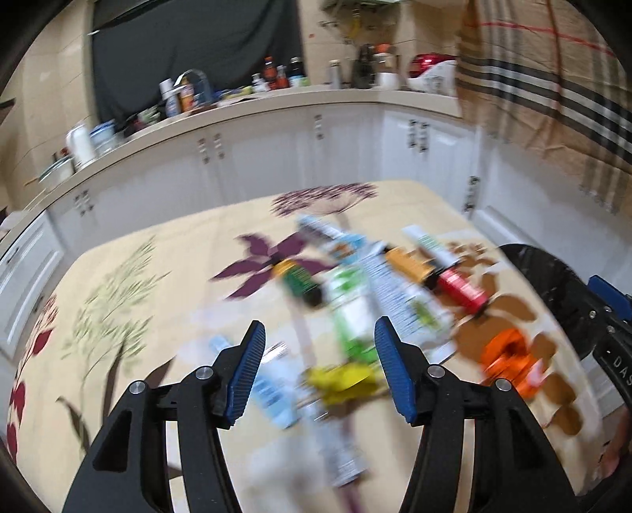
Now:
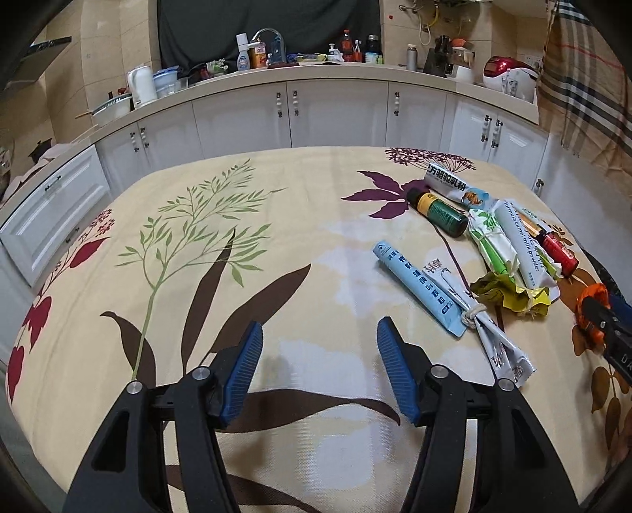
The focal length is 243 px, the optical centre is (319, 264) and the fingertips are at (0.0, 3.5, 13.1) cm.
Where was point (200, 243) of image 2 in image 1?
[108, 338]
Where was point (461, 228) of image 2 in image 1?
[317, 296]
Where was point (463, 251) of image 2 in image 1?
[317, 323]
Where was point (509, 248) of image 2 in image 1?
[364, 317]
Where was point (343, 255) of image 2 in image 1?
[197, 346]
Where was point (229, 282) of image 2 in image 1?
[123, 376]
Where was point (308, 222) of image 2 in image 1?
[179, 311]
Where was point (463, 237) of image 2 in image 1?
[322, 305]
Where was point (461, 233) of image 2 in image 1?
[318, 301]
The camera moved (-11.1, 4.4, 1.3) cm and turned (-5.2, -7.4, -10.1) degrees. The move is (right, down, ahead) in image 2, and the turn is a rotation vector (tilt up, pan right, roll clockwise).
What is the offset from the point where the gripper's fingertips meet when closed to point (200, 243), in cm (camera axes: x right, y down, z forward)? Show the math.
Same point in image 1: (108, 338)
Lens distortion: too large to triangulate
Depth ~ 21.0 cm
Right of the camera ~ -11.3 cm
Down from the camera ~ -2.0 cm
From the fingertips = (right, down, depth) - fingertips = (-11.3, -2.0, 21.0) - (0.0, 3.5, 13.1) = (-11.3, -5.5, 7.9) cm
Would closing now pinch that exact spot? no
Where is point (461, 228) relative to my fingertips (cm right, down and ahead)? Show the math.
Same point in image 1: (317, 296)
Lens distortion: too large to triangulate
Depth ~ 19.5 cm
Right of the camera ~ 13.2 cm
Down from the camera ~ -3.4 cm
From the fingertips = (right, down, depth) - fingertips = (13.2, -3.4, 19.5) - (0.0, 3.5, 13.1) = (13.2, -6.9, 6.4) cm
Would closing now pinch that exact spot? no
